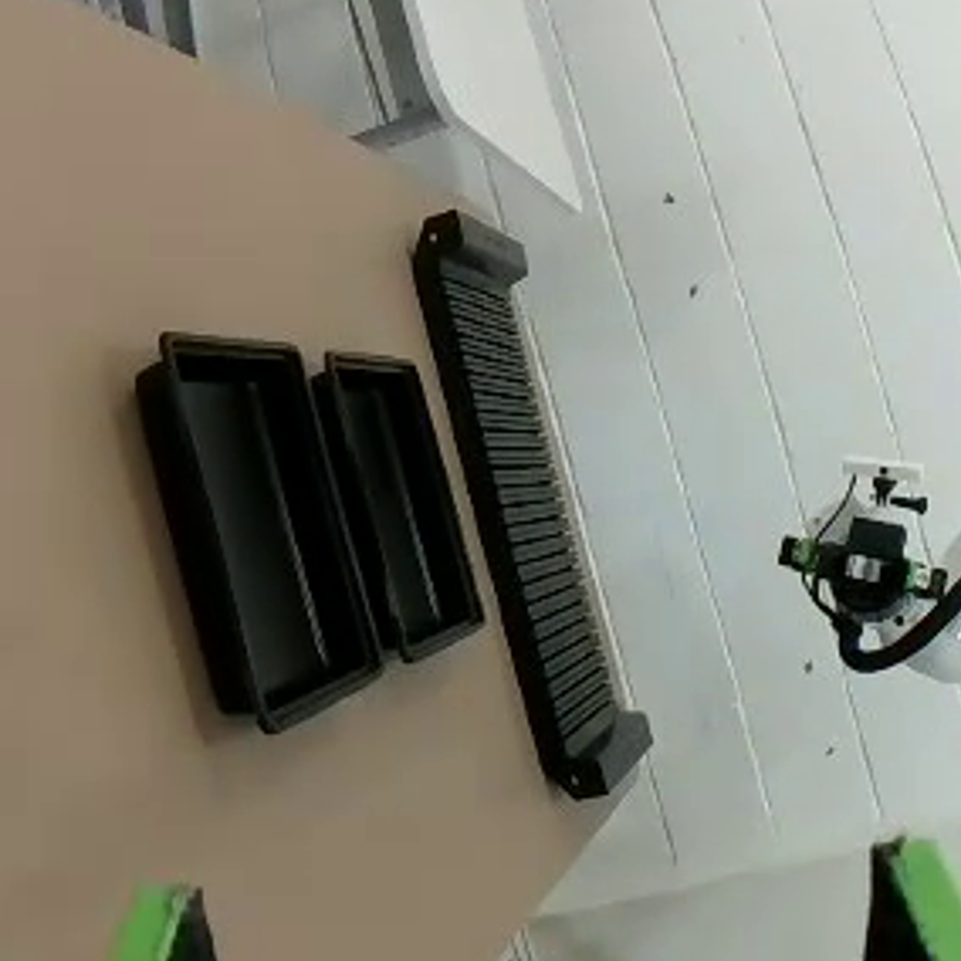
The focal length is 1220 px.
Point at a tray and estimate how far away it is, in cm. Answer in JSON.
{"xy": [434, 593], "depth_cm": 80.8}
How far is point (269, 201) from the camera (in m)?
0.737
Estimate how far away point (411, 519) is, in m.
0.804
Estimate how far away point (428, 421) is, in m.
0.828
